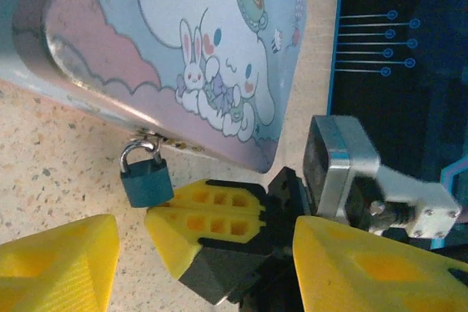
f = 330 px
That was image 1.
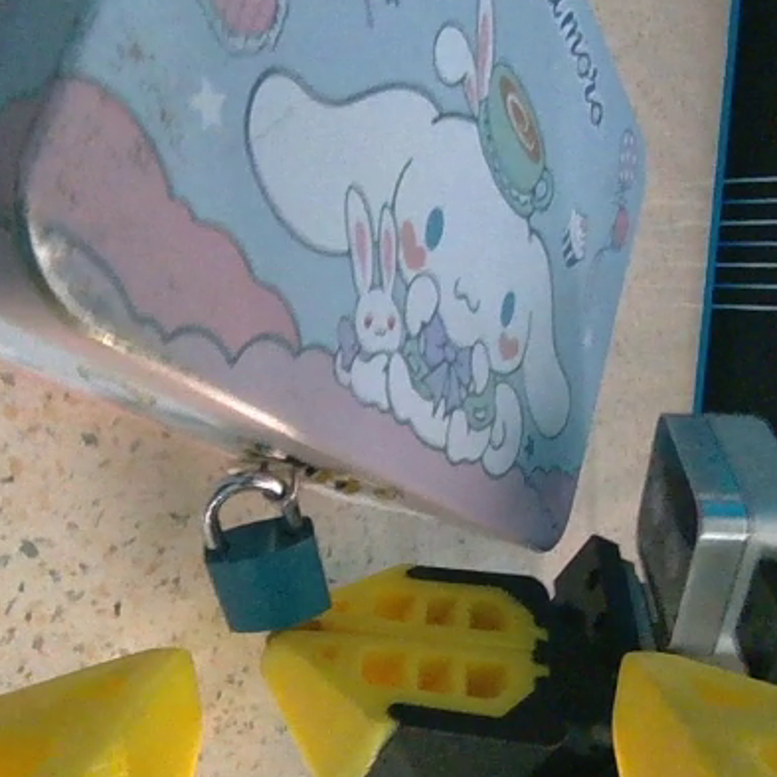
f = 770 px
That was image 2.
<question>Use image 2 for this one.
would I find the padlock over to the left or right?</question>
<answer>left</answer>
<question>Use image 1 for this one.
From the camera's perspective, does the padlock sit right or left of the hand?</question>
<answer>left</answer>
